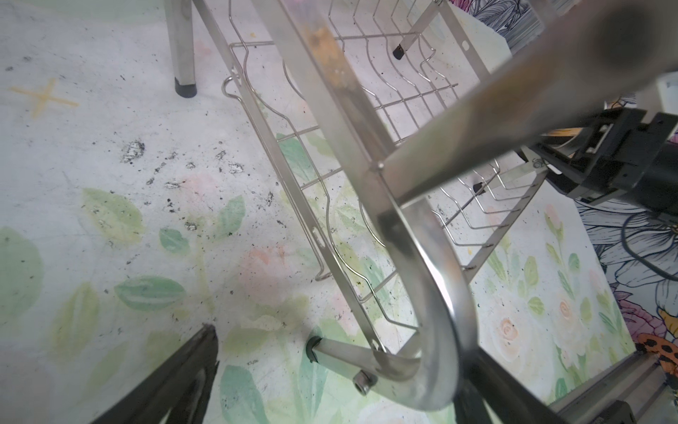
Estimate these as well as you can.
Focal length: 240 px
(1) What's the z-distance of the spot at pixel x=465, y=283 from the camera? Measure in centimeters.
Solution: 6.6 centimeters
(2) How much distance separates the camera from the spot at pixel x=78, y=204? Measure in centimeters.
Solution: 15.0 centimeters
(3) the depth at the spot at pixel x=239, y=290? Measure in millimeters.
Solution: 175 millimeters
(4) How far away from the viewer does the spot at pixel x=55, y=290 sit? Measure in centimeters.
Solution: 13.4 centimeters
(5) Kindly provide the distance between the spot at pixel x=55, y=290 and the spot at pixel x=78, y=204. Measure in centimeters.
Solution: 4.8 centimeters
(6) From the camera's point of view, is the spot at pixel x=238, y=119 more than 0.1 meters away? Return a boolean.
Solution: true
